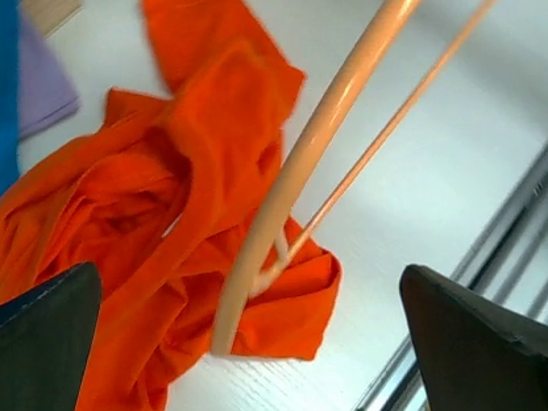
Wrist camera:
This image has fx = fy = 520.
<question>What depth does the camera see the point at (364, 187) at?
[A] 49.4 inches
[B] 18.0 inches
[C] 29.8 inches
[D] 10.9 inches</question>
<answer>B</answer>
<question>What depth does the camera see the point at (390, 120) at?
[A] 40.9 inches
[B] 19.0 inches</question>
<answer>B</answer>
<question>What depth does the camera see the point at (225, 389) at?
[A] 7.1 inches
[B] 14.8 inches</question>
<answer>B</answer>
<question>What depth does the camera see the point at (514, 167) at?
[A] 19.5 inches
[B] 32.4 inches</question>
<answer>A</answer>
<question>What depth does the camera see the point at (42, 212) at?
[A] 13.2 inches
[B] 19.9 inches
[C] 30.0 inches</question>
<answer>A</answer>
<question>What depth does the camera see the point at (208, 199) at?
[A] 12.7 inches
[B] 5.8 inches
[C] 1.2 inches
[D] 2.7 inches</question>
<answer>A</answer>
